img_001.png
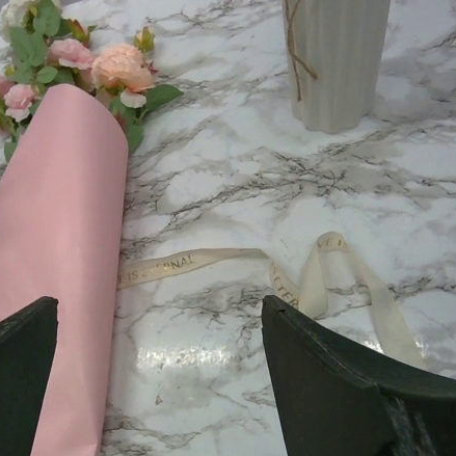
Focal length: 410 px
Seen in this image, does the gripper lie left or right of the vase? left
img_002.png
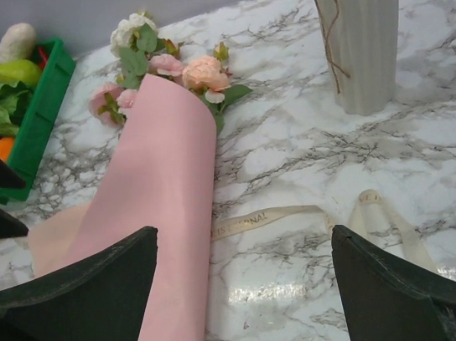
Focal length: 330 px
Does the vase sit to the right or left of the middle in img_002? right
